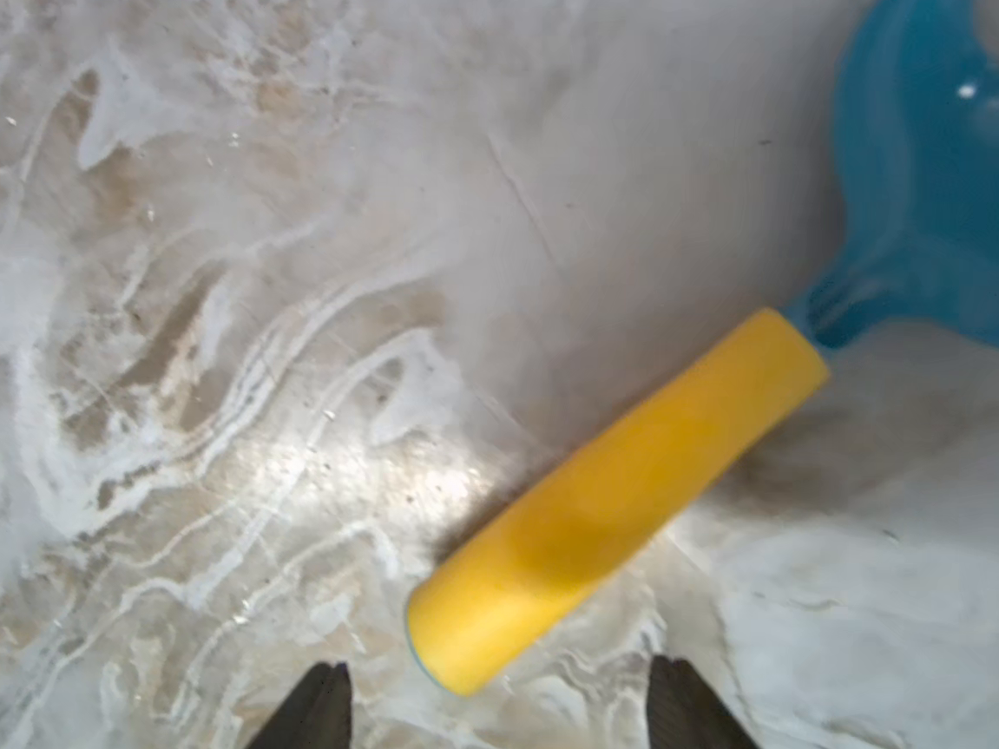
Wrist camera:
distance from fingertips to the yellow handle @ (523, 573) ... 2.9 centimetres
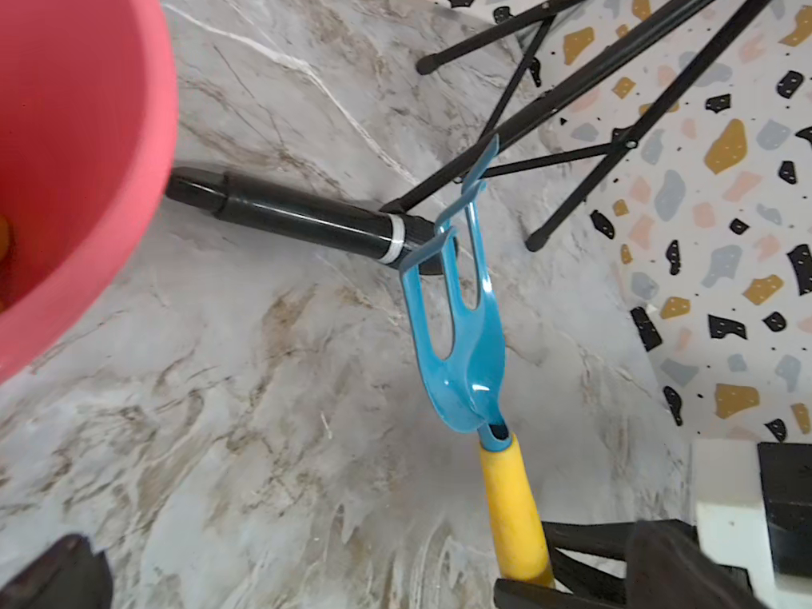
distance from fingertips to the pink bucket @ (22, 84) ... 21.0 centimetres
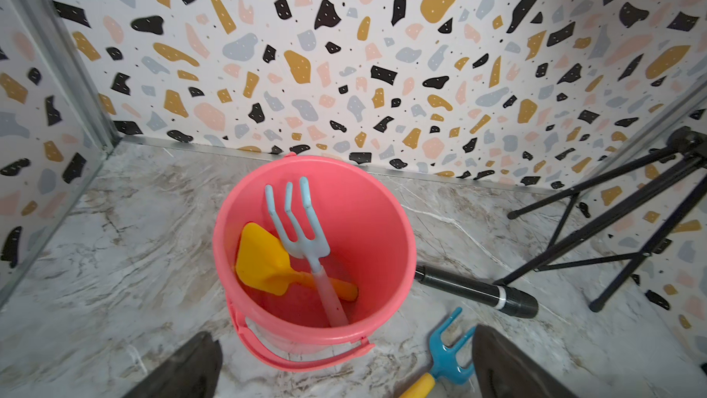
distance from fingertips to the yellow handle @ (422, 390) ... 33.5 centimetres
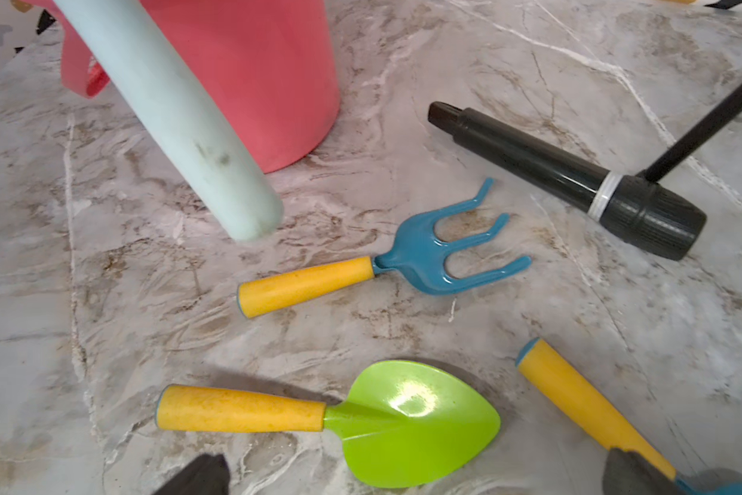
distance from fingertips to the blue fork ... 22.6 centimetres
